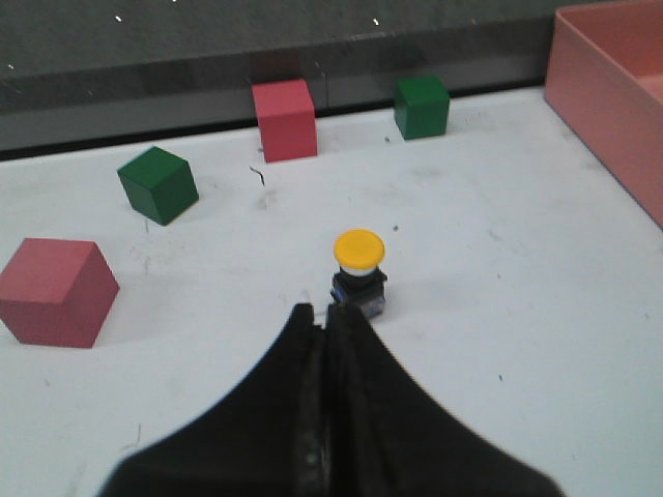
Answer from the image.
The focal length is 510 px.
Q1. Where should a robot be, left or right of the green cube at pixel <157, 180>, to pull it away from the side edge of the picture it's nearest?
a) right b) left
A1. a

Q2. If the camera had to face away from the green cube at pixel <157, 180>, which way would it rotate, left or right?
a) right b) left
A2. a

